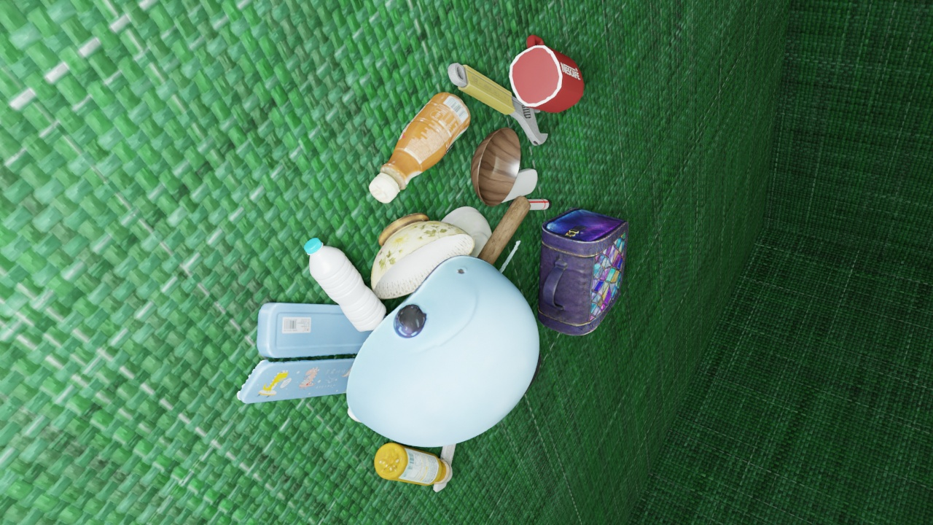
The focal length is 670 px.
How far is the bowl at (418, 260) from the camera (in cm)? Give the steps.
Edges: (372, 289), (462, 229)
True size ≈ 13.8 cm
Apparent size = √((462 − 372)² + (289 − 229)²) = 108 px
Distance = focal length × true size ÷ apparent size = 670 × 13.8 ÷ 108 = 85.6 cm
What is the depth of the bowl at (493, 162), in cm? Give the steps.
Edges: (511, 129), (484, 204)
True size ≈ 12.0 cm
Apparent size = √((511 − 484)² + (204 − 129)²) = 80 px
Distance = focal length × true size ÷ apparent size = 670 × 12.0 ÷ 80 = 100.5 cm
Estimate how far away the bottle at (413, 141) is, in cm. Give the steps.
Edges: (462, 100), (374, 198)
True size ≈ 16.3 cm
Apparent size = √((462 − 374)² + (198 − 100)²) = 132 px
Distance = focal length × true size ÷ apparent size = 670 × 16.3 ÷ 132 = 82.7 cm
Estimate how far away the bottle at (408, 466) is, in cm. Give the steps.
Edges: (374, 458), (450, 471)
True size ≈ 12.3 cm
Apparent size = √((450 − 374)² + (471 − 458)²) = 77 px
Distance = focal length × true size ÷ apparent size = 670 × 12.3 ÷ 77 = 107.0 cm
